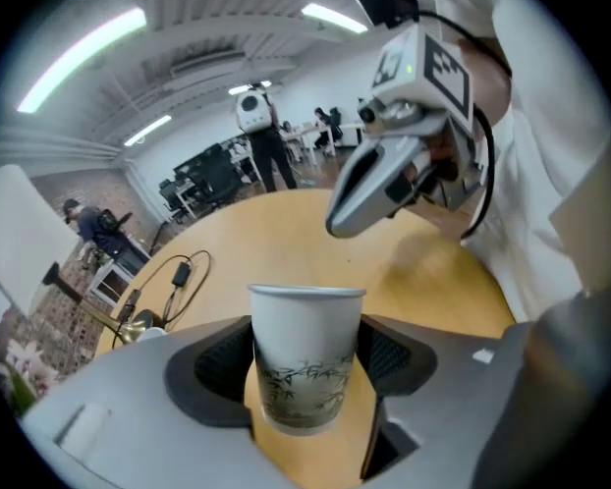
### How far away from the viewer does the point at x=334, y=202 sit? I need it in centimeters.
Looks like 14.3cm.

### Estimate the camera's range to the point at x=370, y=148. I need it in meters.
0.128m, roughly.

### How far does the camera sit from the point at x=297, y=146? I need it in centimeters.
367.0cm from the camera.

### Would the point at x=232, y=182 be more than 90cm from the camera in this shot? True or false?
true

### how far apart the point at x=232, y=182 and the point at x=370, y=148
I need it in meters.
Somewhere around 2.343m.

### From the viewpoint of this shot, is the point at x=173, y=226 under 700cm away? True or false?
true

